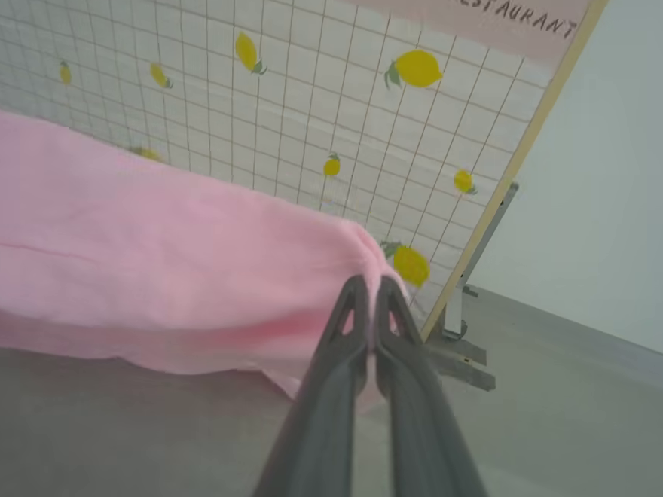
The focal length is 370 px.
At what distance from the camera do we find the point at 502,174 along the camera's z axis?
22.96 inches

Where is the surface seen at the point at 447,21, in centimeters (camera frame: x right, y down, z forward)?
(16.1, -31.4, 50.2)

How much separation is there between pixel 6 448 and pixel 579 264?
944 mm

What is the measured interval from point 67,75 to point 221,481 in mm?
850

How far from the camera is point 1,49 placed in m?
0.786

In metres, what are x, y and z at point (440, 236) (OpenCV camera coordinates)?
(0.204, -0.023, 0.681)

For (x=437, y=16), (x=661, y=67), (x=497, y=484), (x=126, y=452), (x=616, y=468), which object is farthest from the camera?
(x=616, y=468)

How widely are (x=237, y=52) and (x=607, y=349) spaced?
1.063 metres

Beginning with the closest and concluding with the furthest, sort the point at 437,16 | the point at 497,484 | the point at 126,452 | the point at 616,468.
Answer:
the point at 126,452 → the point at 497,484 → the point at 437,16 → the point at 616,468

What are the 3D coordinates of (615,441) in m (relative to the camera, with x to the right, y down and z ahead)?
(0.616, 0.420, 0.745)

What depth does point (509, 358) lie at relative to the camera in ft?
2.850

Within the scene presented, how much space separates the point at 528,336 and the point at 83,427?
955 mm

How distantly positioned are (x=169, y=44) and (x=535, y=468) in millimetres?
1028

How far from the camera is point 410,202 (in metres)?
0.664

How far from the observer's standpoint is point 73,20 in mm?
694

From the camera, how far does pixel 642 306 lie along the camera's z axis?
0.788 m

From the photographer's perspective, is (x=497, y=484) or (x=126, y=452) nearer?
(x=126, y=452)

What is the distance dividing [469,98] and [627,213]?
440mm

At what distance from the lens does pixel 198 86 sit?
2.247 ft

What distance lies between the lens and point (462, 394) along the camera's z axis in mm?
775

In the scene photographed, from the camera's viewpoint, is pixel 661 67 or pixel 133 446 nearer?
pixel 133 446

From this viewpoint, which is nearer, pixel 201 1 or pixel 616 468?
pixel 201 1

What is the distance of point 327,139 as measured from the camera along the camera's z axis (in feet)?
2.158
